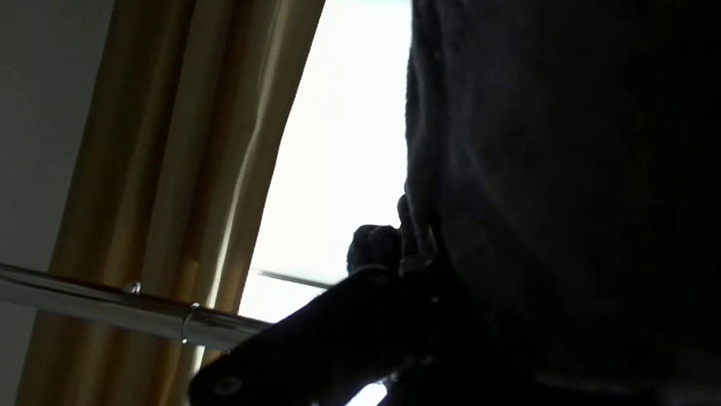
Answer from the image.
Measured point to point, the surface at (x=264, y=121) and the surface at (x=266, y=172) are 5in apart.
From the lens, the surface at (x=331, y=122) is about 47in away.
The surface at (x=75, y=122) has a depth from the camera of 52in.
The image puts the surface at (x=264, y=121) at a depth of 43in.
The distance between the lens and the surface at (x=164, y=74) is 44in.
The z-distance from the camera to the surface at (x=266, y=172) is 43in.
